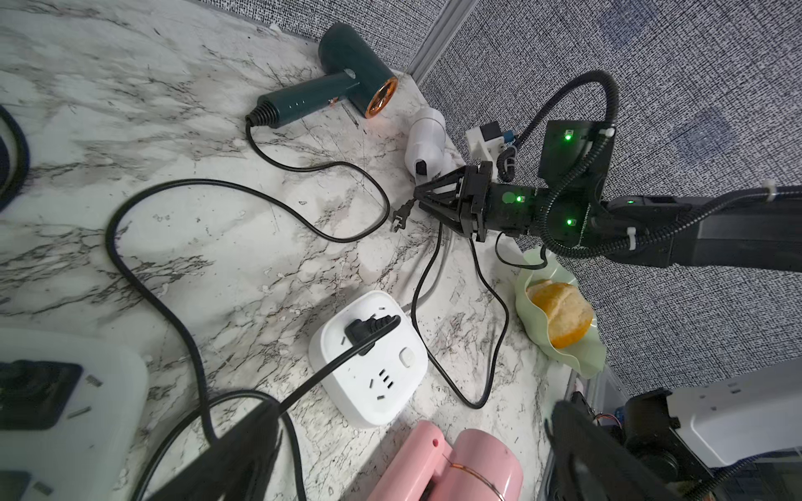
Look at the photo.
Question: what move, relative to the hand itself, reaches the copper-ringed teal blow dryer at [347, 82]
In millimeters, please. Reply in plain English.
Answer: Shift 87 mm left, 114 mm up and 393 mm forward.

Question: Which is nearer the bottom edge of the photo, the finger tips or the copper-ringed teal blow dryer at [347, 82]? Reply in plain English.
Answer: The finger tips are closer to the bottom edge than the copper-ringed teal blow dryer at [347, 82].

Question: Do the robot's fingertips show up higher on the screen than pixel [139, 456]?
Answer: Yes.

